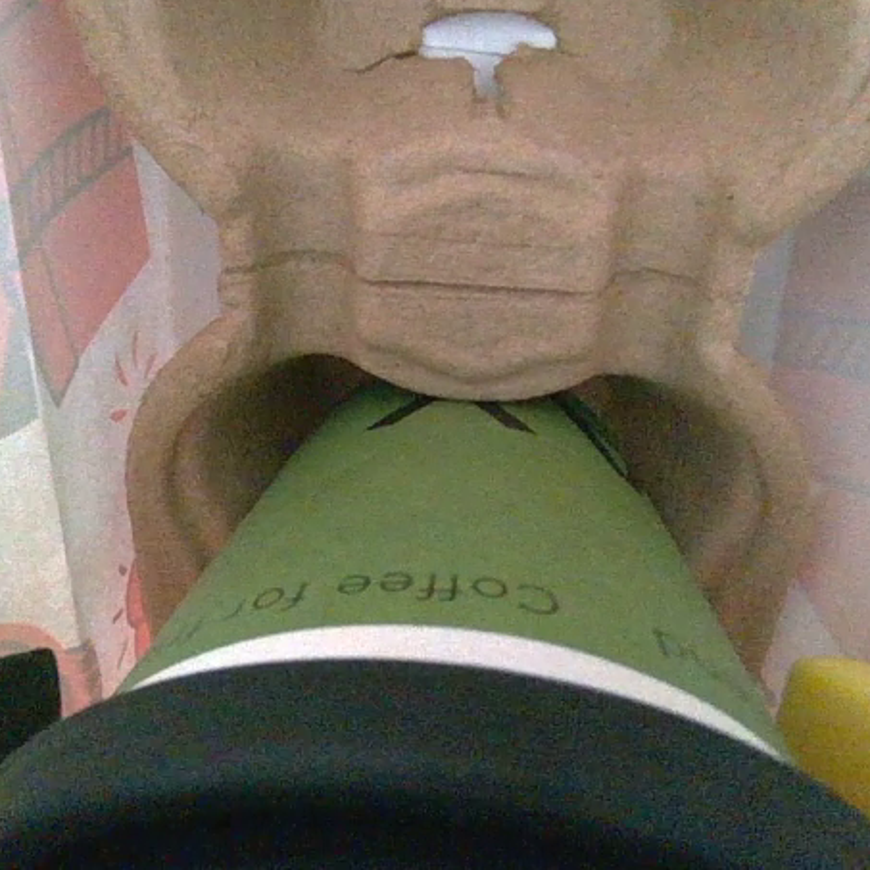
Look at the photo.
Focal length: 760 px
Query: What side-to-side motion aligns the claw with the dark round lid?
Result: left: 1.3 cm
